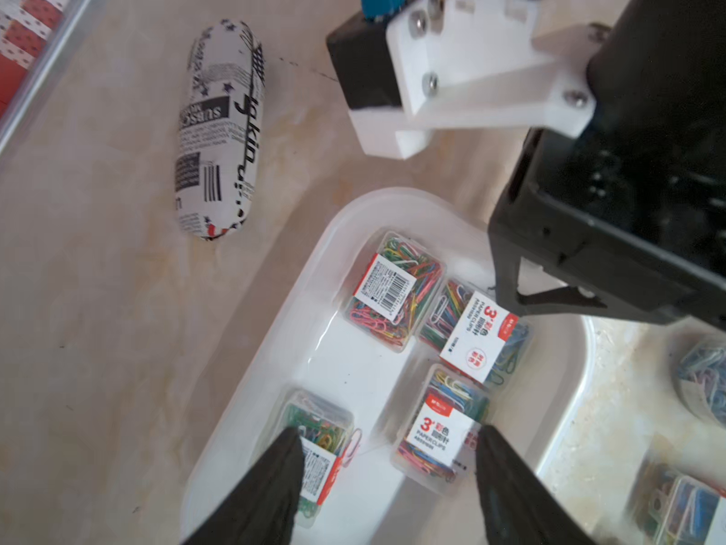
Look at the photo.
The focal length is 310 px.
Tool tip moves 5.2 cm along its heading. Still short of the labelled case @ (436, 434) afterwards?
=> Yes
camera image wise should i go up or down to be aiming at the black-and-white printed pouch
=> Up
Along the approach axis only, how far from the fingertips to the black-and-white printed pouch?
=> 17.1 cm
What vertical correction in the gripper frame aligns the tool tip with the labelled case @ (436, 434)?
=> 9.1 cm down
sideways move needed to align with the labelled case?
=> 3.2 cm right
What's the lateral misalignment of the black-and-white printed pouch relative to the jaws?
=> 11.7 cm left
